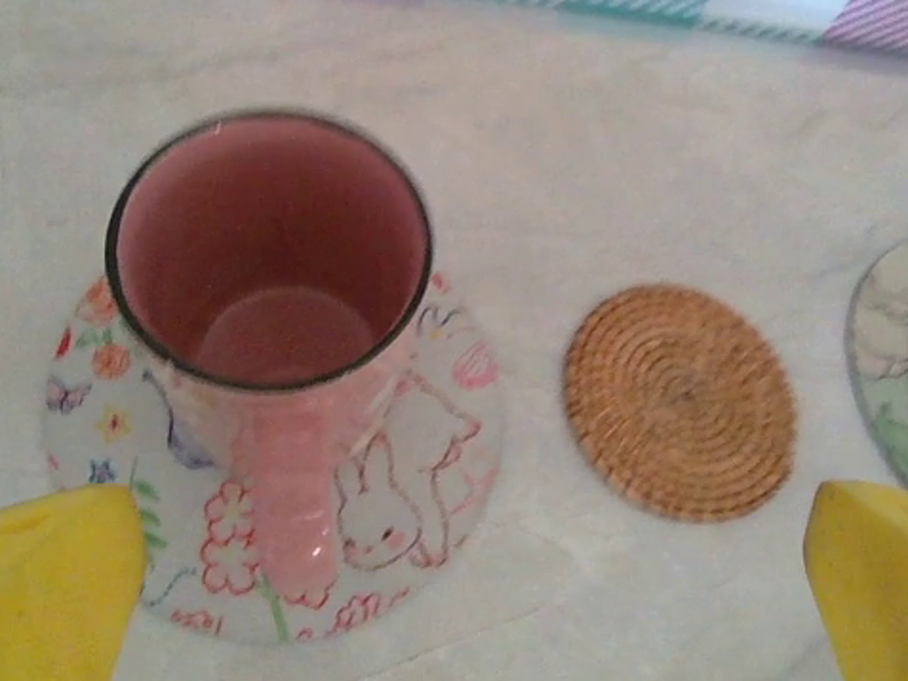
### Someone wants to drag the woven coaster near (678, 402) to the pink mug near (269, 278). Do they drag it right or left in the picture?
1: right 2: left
2

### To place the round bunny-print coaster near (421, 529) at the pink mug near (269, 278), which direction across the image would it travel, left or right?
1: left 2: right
1

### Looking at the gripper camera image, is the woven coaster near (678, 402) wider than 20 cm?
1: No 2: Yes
1

